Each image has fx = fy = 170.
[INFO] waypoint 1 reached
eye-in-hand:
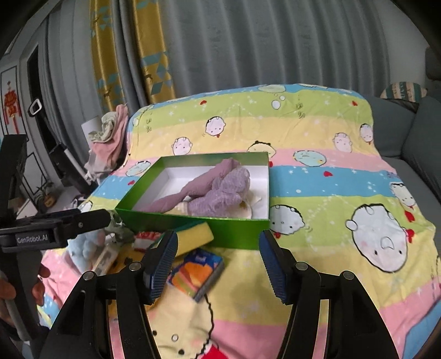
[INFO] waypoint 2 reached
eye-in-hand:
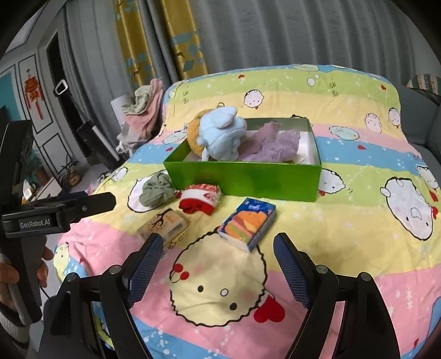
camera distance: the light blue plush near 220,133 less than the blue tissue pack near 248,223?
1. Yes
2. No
2. No
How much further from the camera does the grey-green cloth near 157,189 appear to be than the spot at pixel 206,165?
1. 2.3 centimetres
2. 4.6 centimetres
2. 4.6 centimetres
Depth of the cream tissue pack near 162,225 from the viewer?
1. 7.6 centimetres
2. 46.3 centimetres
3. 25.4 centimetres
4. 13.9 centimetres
3. 25.4 centimetres
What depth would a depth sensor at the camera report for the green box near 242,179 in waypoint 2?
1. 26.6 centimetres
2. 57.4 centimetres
1. 26.6 centimetres
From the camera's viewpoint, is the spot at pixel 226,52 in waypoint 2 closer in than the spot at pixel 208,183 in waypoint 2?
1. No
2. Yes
1. No
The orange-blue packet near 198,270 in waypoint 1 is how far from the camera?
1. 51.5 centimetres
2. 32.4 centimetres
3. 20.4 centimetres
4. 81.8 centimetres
3. 20.4 centimetres
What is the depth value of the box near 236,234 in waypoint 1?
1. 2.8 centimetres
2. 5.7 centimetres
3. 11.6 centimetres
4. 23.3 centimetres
4. 23.3 centimetres
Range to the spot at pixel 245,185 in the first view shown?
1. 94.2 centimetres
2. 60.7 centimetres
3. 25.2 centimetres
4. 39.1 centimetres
3. 25.2 centimetres
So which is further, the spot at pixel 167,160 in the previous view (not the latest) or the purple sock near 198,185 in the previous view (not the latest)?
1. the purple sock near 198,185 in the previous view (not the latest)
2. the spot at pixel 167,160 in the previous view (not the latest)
2. the spot at pixel 167,160 in the previous view (not the latest)
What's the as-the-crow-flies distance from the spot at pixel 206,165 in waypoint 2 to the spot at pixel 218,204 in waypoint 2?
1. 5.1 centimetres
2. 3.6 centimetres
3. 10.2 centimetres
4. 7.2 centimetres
4. 7.2 centimetres
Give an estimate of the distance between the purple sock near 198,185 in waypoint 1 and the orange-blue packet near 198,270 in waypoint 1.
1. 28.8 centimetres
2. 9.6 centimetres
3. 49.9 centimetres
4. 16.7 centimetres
4. 16.7 centimetres
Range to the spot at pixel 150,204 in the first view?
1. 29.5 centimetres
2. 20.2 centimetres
1. 29.5 centimetres
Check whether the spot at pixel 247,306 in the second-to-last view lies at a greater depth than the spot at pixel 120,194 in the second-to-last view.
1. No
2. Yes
1. No
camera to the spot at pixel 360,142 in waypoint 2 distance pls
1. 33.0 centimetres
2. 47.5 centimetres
1. 33.0 centimetres
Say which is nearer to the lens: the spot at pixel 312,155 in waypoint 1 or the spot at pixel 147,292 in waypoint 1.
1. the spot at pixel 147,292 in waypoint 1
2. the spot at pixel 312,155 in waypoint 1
1. the spot at pixel 147,292 in waypoint 1
